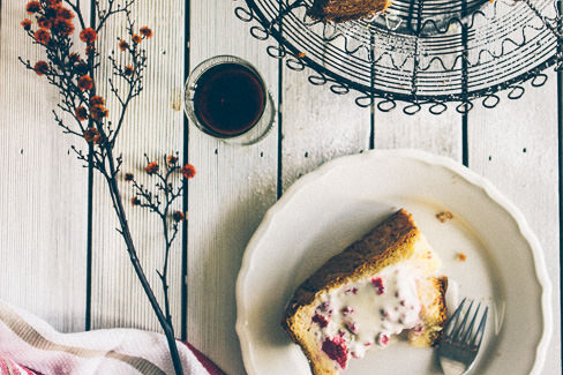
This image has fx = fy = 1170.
Let me know the depth of the silver fork. I need it in millimetres. Tell me briefly. The silver fork lies at roughly 778 millimetres from the camera.
How far from the camera would you say the cut wedge of cake is in millimetres? Tell me briefly. The camera is separated from the cut wedge of cake by 760 millimetres.
Report the depth value at the point at [427, 227]. I need it in millimetres. Tell me briefly. Seen from the camera, the point at [427, 227] lies at a depth of 789 millimetres.
